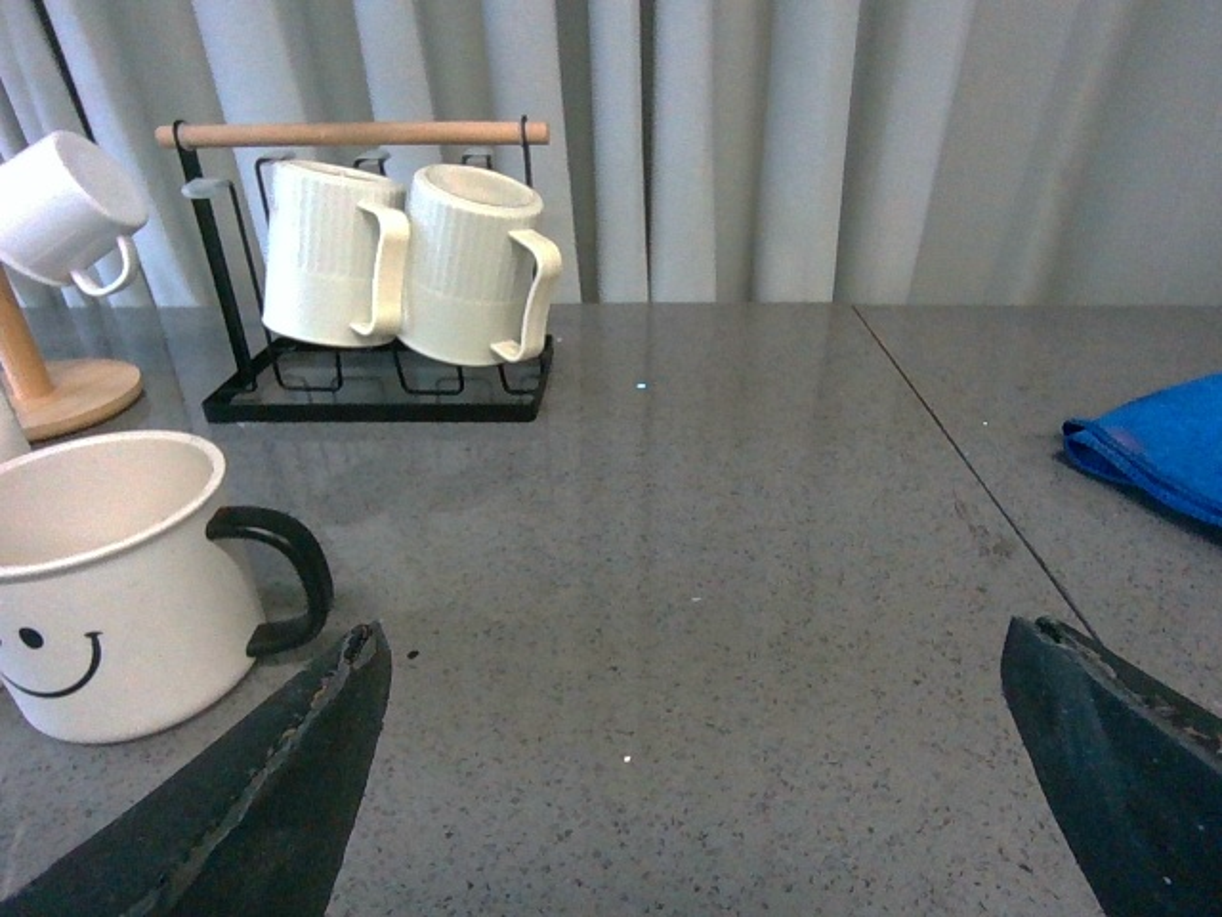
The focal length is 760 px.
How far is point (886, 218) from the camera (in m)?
0.70
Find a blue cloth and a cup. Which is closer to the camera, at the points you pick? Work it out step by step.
Blue cloth: pixel (1156, 449), depth ≈ 41.2 cm
Cup: pixel (121, 579), depth ≈ 24.7 cm
Depths: 24.7 < 41.2
Closer: cup
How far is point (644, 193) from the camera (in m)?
0.70
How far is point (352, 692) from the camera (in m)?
0.09
